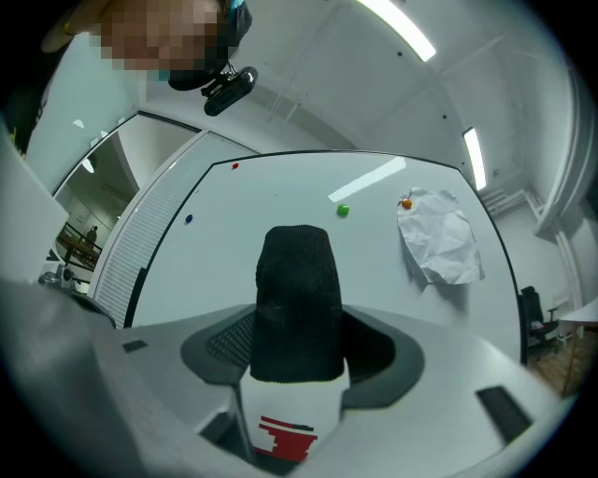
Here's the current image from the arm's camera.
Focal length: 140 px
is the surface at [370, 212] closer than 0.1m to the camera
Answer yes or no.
no
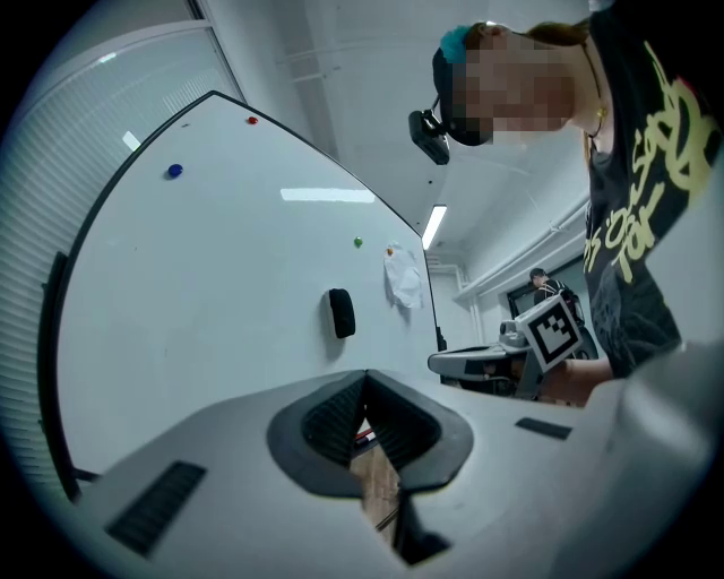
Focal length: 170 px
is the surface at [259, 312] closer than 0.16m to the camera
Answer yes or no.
no
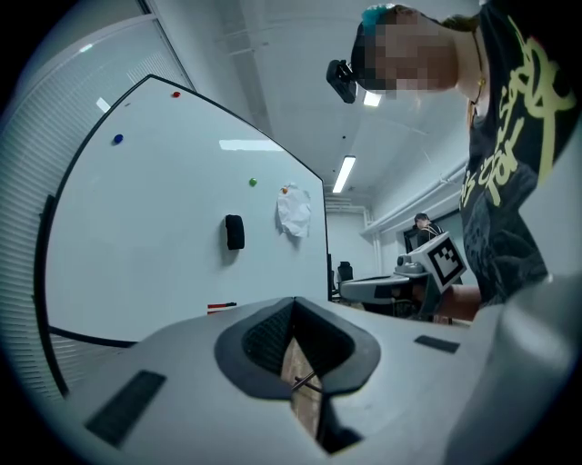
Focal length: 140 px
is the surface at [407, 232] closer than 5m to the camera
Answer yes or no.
yes
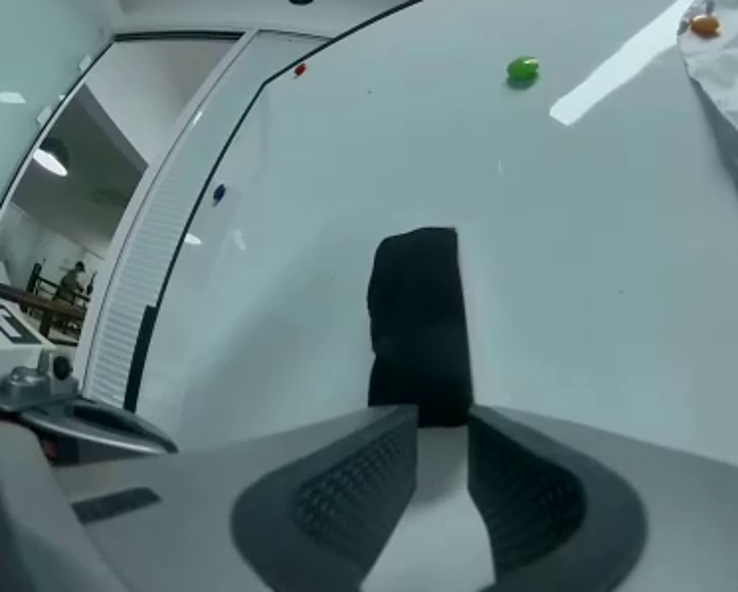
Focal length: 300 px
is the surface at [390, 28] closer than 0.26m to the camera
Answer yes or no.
no
